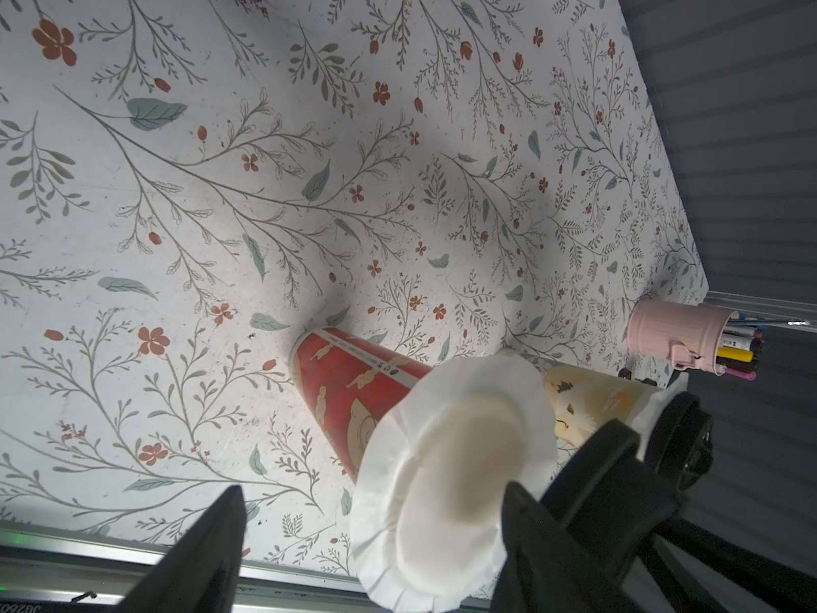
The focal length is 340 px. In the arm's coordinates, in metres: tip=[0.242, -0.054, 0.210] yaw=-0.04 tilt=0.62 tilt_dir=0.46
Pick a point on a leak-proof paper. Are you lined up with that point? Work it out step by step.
Leak-proof paper: at (453, 477)
Going straight down, the gripper lands at: (232, 334)
Offset right in the picture ≈ 0.054 m
Offset up in the picture ≈ -0.026 m
Picture right, in the arm's axes = (cos(yaw), sin(yaw)) = (cos(-0.04), sin(-0.04)) = (0.999, -0.040)
Picture up, in the arm's axes = (-sin(yaw), cos(yaw)) = (0.040, 0.999)
Move = offset right × picture right + offset up × picture up = 0.054 × (0.999, -0.040) + (-0.026) × (0.040, 0.999) = (0.053, -0.028) m
New position = tip + move = (0.242, -0.054) + (0.053, -0.028) = (0.295, -0.082) m
Distance to move = √(0.053² + (-0.028)²) = 0.060 m
Lined up (within 0.02 m)? 0.060 ≥ 0.02, so no
